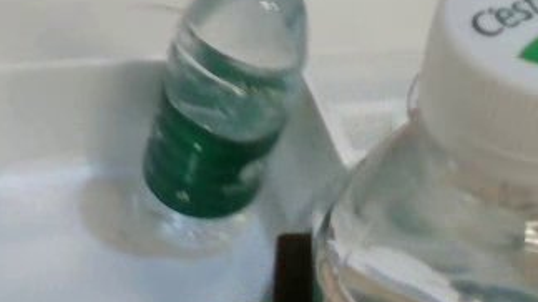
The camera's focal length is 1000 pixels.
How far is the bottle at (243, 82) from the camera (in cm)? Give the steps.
Real span ~ 5.7 cm
Endpoints: (170, 52), (292, 103)
Apparent span = sqrt((292 - 170)**2 + (103 - 52)**2) = 132 px
Distance = focal length * real span / apparent span = 1000 * 5.7 / 132 = 43.2 cm
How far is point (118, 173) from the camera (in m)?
0.526
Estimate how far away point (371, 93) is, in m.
0.535
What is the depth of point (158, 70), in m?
0.484
